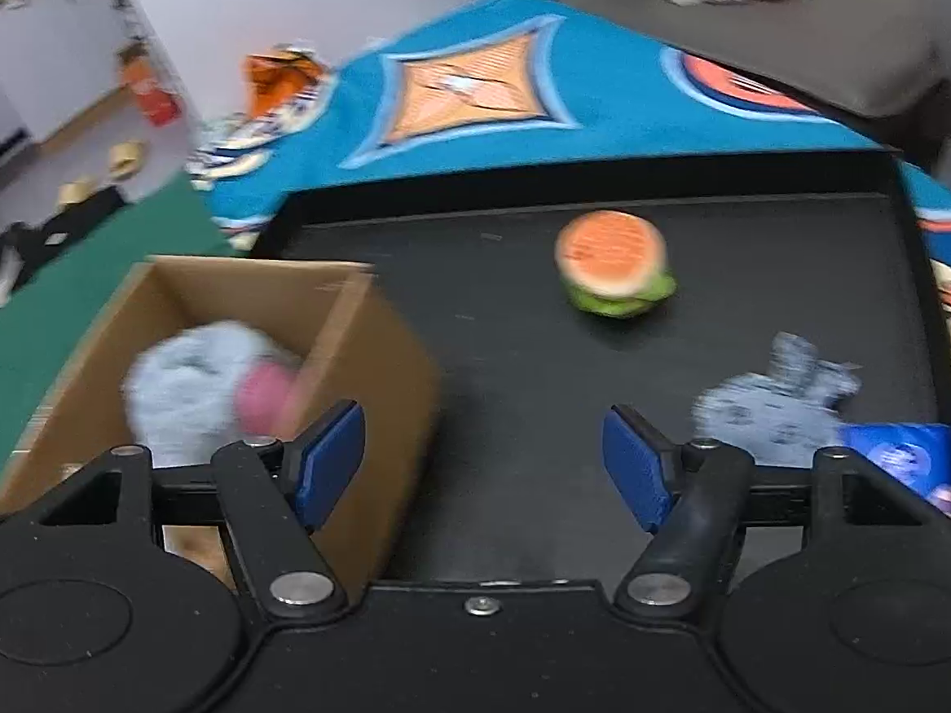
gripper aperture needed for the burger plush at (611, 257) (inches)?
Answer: ~2 inches
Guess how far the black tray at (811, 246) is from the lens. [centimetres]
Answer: ~29 centimetres
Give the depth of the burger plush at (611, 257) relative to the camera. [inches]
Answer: ~12 inches
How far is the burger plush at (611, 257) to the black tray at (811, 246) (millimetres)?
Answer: ~114 millimetres
